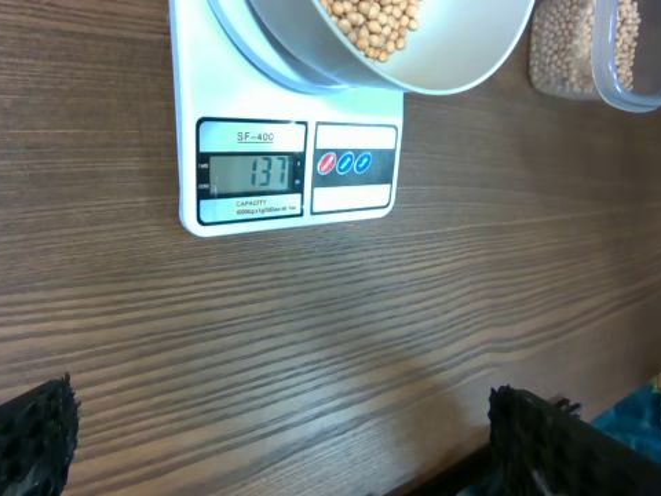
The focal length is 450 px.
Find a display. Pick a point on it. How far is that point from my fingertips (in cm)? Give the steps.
Where the fingertips would meet: pixel (290, 407), depth ≈ 9.5 cm
Display: pixel (243, 172), depth ≈ 24.1 cm
Ahead = object depth - fingertip depth = 24.1 - 9.5 = 14.6 cm
Right of the fingertips ≈ -2.7 cm
Down from the fingertips ≈ -7.5 cm
Total distance = √(ahead² + right² + down²) = √(14.6² + (-2.7)² + (-7.5)²) = 16.6 cm
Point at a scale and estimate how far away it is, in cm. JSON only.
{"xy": [288, 137], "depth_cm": 25.1}
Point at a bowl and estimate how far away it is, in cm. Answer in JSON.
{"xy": [463, 40], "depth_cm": 23.5}
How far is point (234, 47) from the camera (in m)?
0.223
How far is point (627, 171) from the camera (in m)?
0.544
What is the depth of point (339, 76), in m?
0.205
